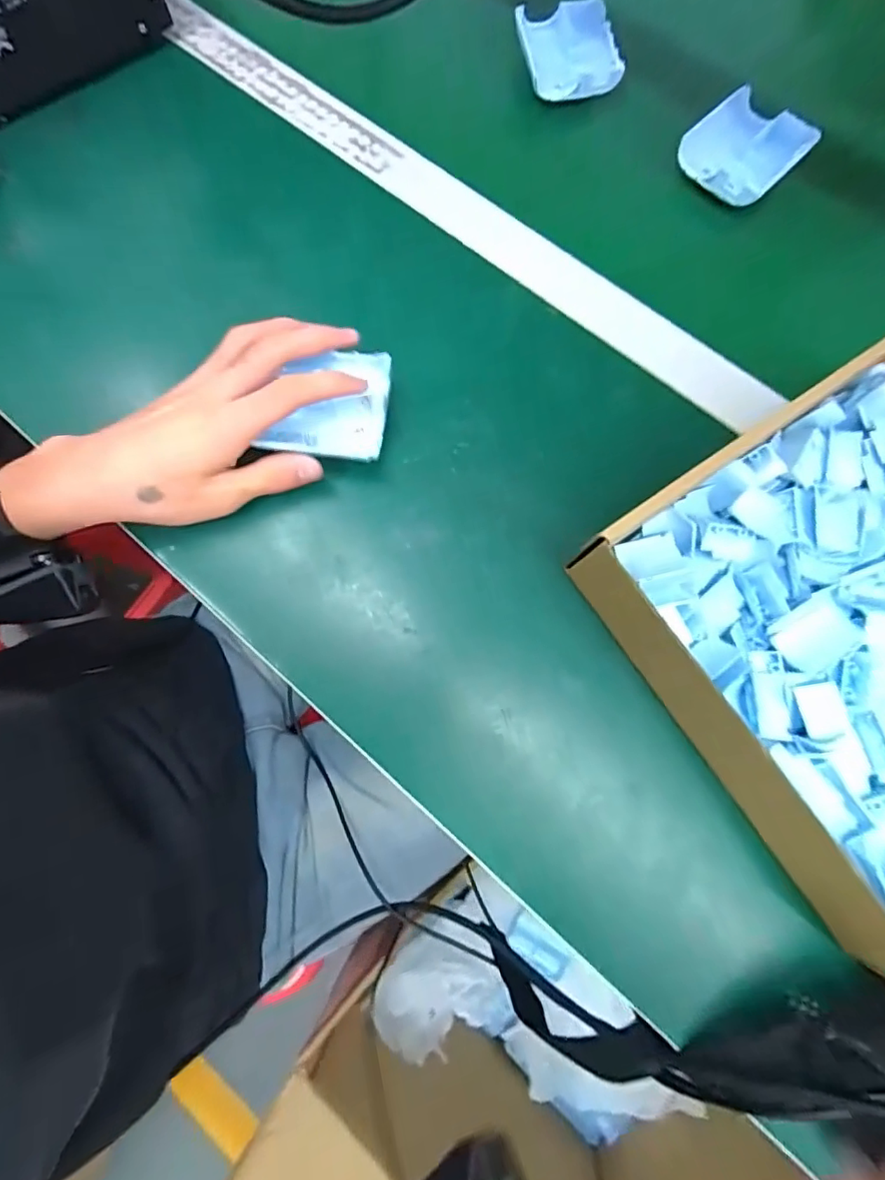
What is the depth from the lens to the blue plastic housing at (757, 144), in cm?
39.7
